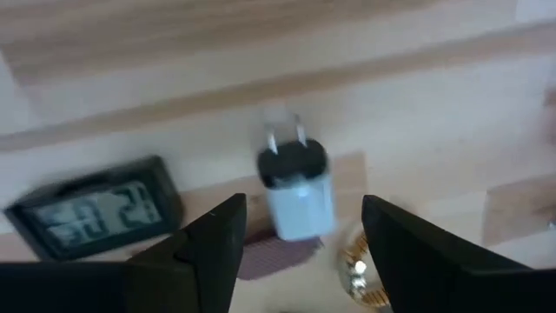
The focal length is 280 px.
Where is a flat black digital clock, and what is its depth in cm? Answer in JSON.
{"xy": [95, 216], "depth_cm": 12.1}
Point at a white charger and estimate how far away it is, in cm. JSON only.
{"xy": [295, 188], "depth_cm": 11.1}
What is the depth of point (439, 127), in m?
0.145
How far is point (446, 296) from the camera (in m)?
0.061
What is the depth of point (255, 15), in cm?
11.2
